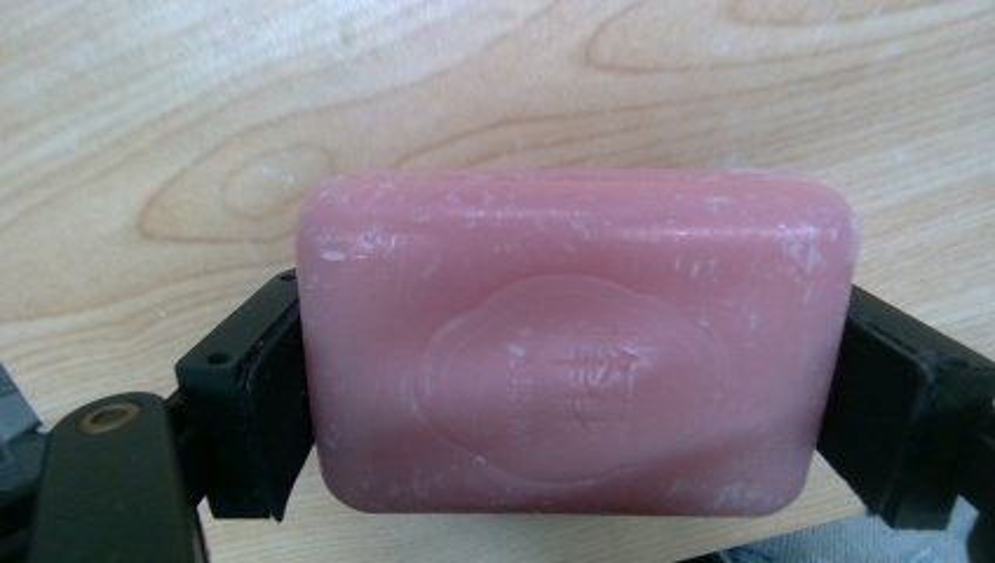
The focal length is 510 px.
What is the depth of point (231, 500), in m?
0.070
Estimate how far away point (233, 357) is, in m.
0.066
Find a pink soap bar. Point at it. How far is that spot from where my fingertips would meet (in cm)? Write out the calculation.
Where the fingertips would meet: at (543, 290), depth ≈ 11.2 cm
Pink soap bar: at (576, 322), depth ≈ 6.6 cm
Ahead = object depth − fingertip depth = 6.6 − 11.2 = -4.6 cm
Right of the fingertips ≈ 0.0 cm
Down from the fingertips ≈ 0.3 cm
Total distance = √(ahead² + right² + down²) = √((-4.6)² + 0.0² + 0.3²) = 4.6 cm
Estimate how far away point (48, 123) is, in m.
0.100
